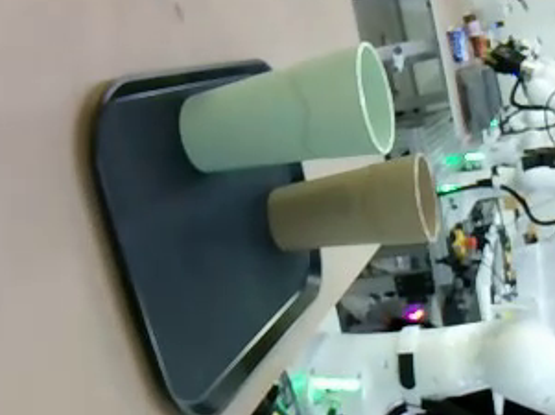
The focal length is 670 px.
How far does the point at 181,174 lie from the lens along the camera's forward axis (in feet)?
1.768

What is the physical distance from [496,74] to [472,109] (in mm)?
266

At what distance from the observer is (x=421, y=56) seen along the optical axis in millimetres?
2365

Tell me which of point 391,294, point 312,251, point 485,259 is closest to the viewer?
point 312,251

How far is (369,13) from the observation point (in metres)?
4.169

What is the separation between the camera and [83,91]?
44.5 centimetres

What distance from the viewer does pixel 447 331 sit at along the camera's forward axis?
990 millimetres

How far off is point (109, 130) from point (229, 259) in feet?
0.581

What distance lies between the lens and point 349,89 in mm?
472

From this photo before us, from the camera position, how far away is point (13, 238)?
0.369 meters

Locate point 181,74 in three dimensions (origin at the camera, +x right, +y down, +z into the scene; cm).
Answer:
(-7.9, -10.8, 53.7)

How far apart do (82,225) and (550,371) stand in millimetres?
704

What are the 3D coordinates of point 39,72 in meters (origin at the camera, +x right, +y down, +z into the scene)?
(-0.152, -0.087, 0.407)

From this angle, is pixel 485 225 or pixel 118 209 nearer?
pixel 118 209

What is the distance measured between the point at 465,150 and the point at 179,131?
221.8cm

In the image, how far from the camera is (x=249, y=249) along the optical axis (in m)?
0.630

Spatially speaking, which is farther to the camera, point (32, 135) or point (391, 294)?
point (391, 294)

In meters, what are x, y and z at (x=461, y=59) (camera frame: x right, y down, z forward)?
(0.641, -0.531, 2.282)

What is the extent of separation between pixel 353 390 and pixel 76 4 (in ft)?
2.403

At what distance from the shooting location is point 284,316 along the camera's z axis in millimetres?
669

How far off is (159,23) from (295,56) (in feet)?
0.985

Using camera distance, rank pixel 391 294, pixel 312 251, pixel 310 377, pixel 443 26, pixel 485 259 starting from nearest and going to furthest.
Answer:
pixel 312 251 → pixel 310 377 → pixel 443 26 → pixel 485 259 → pixel 391 294

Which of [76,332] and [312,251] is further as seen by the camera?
[312,251]
